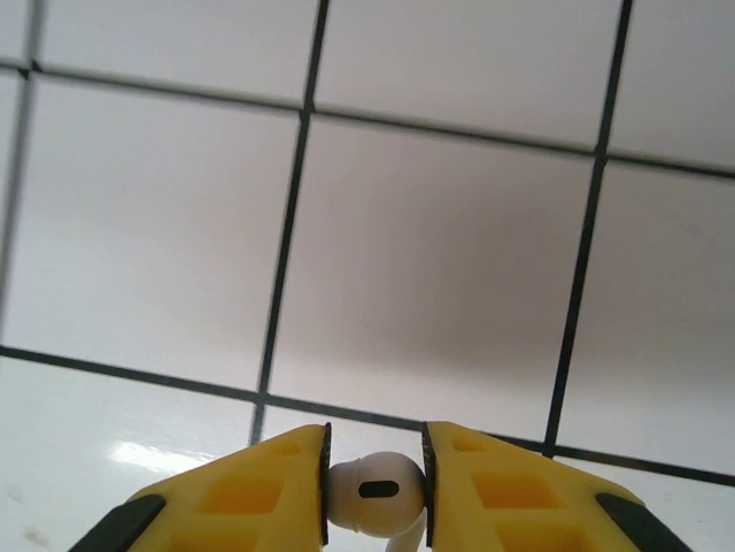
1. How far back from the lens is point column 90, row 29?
Depth: 0.157 meters.
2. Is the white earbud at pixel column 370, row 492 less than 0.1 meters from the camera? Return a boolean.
true
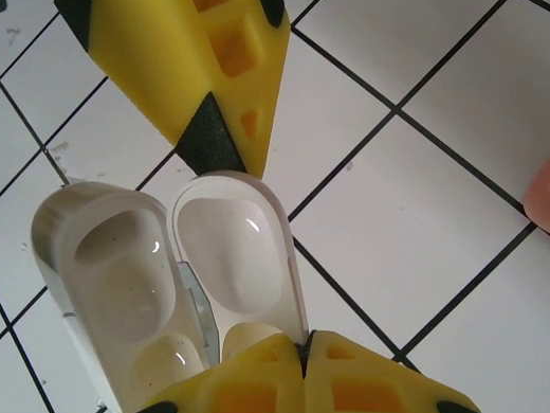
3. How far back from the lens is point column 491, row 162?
Depth: 0.223 meters.
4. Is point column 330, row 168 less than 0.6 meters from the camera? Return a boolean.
true
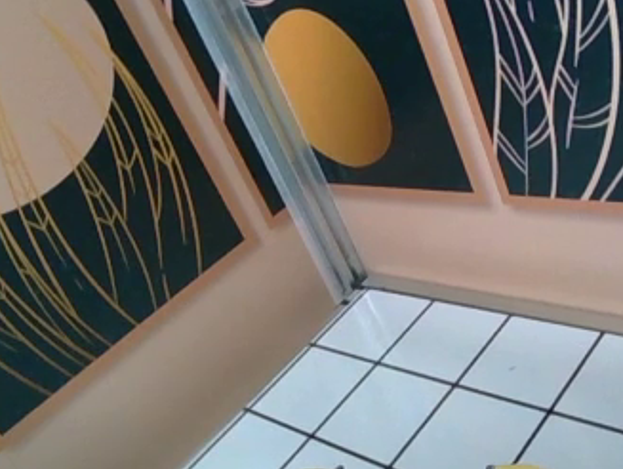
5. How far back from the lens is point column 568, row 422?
Depth: 0.575 meters.
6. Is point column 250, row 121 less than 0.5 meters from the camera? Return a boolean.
false
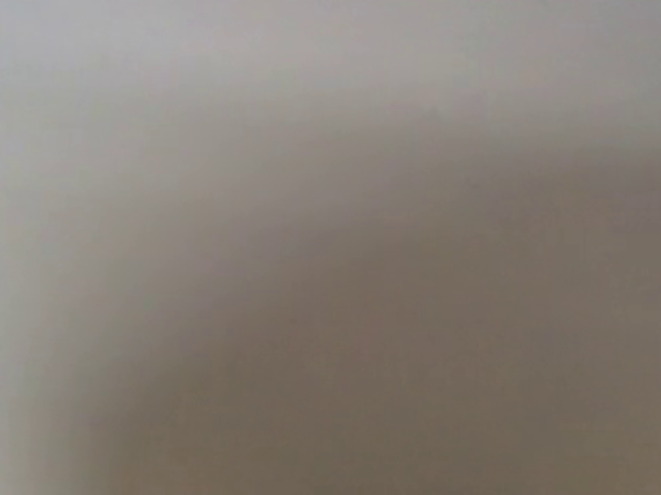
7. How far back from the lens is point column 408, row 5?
Depth: 0.094 meters.
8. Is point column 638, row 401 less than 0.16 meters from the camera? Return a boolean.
true
